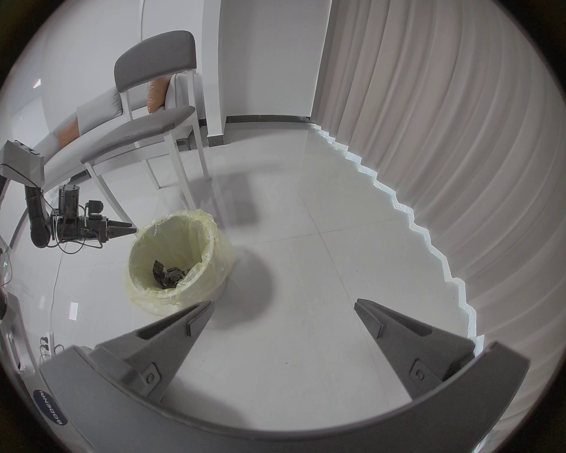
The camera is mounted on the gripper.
1. Say the depth of the surface at (327, 312).
(A) 17 cm (B) 28 cm (C) 47 cm (D) 10 cm
(C) 47 cm
2. Say the depth of the surface at (378, 177).
(A) 102 cm (B) 54 cm
(A) 102 cm
3. Say the depth of the surface at (330, 143).
(A) 102 cm (B) 144 cm
(B) 144 cm
4. Say the depth of the surface at (179, 216).
(A) 74 cm (B) 36 cm
(B) 36 cm
5. Say the depth of the surface at (325, 363).
(A) 21 cm (B) 37 cm (C) 7 cm (D) 12 cm
(B) 37 cm
6. Say the depth of the surface at (339, 123).
(A) 93 cm (B) 187 cm (C) 65 cm (D) 132 cm
(D) 132 cm
7. What's the distance from my viewpoint to the surface at (177, 265)?
(A) 42 cm (B) 20 cm
(A) 42 cm
8. Please give distance of the surface at (327, 312) from the surface at (339, 123).
(A) 236 cm (B) 164 cm
(B) 164 cm
